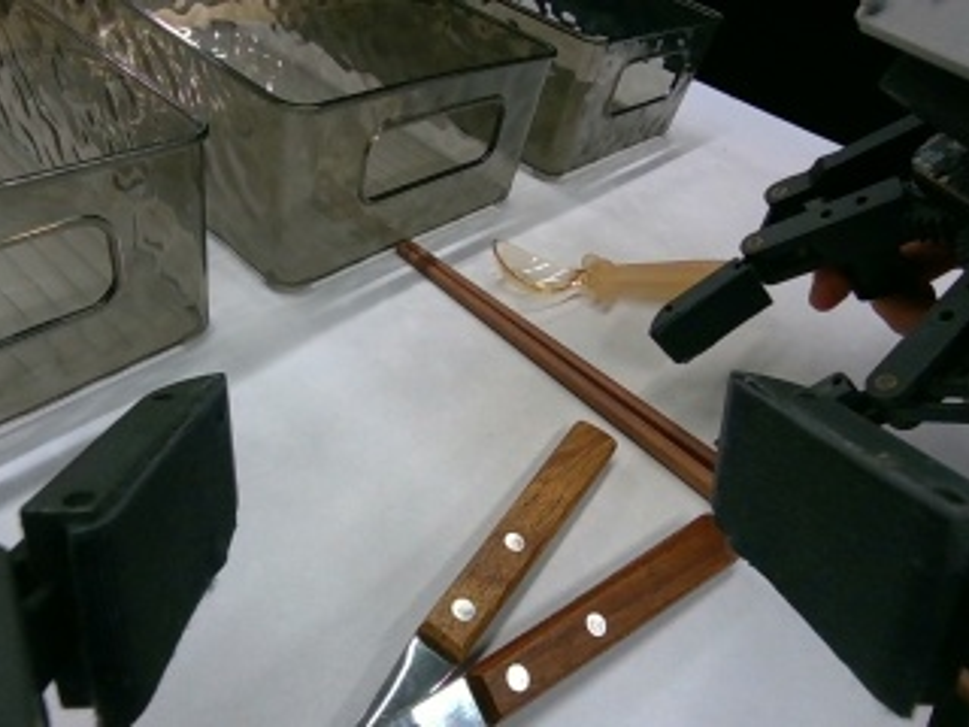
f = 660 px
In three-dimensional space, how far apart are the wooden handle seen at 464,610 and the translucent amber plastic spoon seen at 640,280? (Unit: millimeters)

185 millimeters or so.

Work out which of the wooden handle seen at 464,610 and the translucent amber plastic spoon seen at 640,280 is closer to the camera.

The wooden handle.

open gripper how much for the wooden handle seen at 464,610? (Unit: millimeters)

About 13 millimeters.

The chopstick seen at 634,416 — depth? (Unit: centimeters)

Its depth is about 24.2 centimeters.

